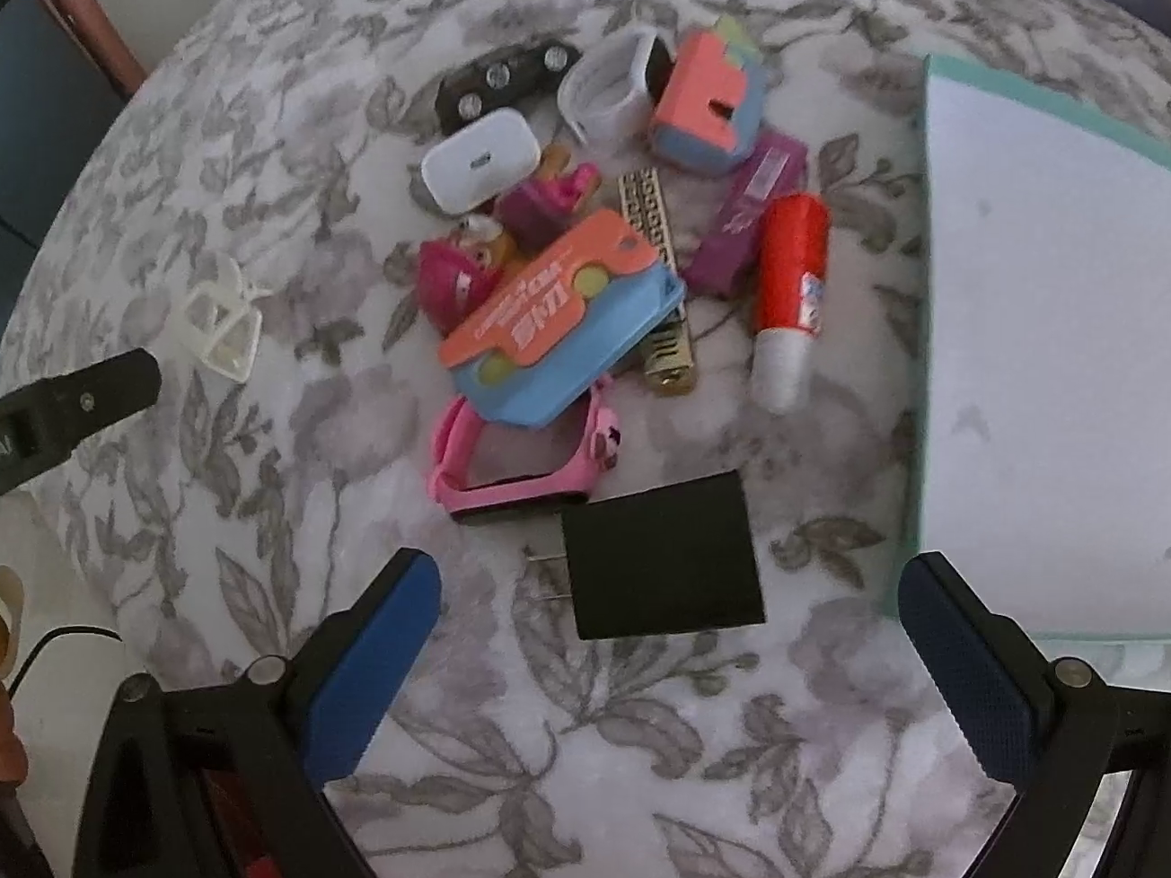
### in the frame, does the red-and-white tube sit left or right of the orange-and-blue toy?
right

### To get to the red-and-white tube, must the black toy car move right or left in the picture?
right

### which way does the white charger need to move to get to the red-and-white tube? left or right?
right

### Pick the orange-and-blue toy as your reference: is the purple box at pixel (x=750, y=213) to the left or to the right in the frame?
right

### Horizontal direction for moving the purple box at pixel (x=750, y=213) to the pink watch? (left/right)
left

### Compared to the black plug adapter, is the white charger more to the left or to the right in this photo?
left

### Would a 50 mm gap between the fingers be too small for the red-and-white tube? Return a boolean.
false

